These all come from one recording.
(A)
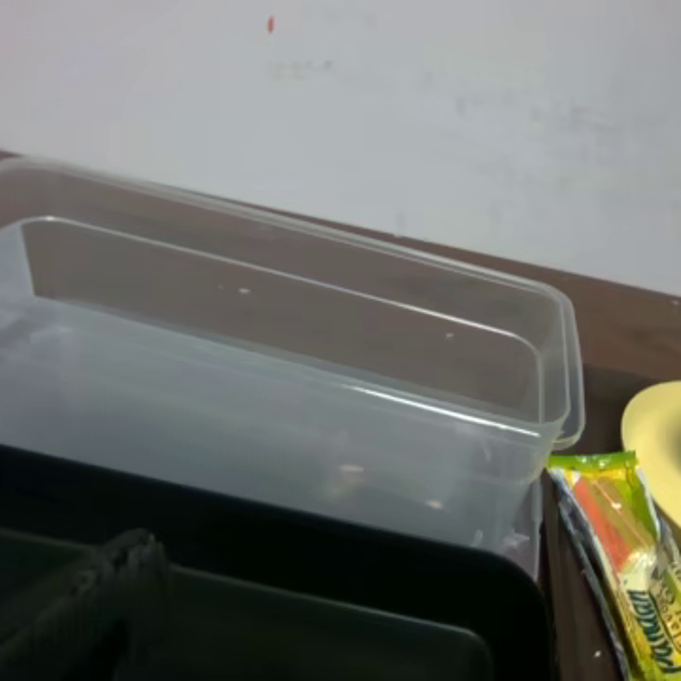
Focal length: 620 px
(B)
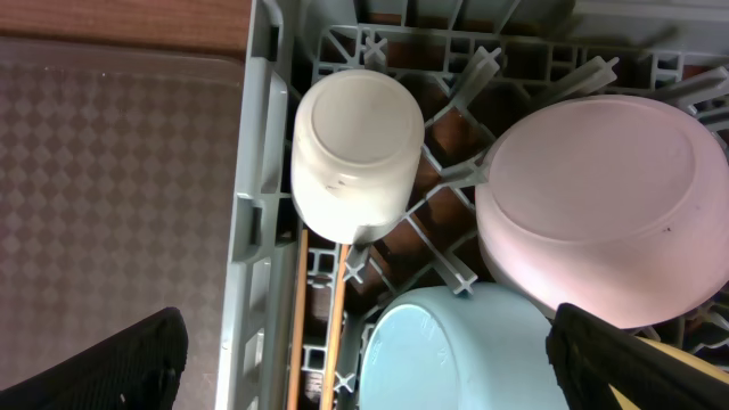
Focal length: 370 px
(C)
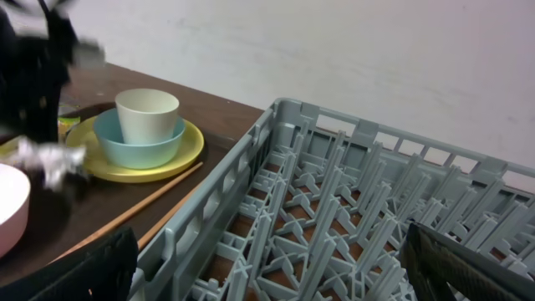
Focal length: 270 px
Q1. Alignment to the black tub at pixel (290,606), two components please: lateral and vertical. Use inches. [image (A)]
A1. Left: 2.2 inches; down: 5.4 inches.

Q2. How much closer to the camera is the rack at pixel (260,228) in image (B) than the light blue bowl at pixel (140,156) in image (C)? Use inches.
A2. 6.1 inches.

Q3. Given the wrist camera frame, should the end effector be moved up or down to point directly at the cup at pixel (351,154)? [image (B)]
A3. Up.

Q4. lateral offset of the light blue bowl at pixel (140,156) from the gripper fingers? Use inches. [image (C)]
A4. Left: 6.3 inches.

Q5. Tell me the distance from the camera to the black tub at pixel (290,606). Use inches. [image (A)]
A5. 10.0 inches.

